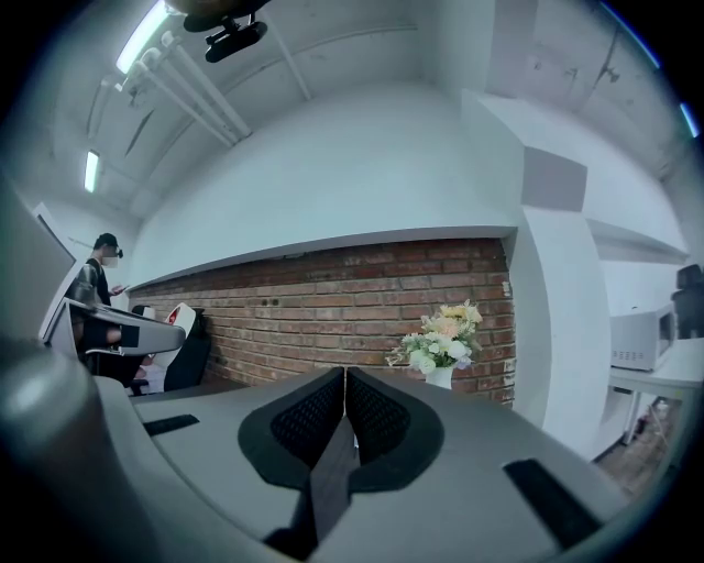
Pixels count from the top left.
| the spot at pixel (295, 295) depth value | 759 millimeters |
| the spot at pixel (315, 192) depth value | 693 millimeters |
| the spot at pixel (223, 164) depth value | 1104 millimeters |
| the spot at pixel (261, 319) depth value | 780 millimeters |
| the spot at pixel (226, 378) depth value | 747 millimeters |
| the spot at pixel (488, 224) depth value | 480 millimeters |
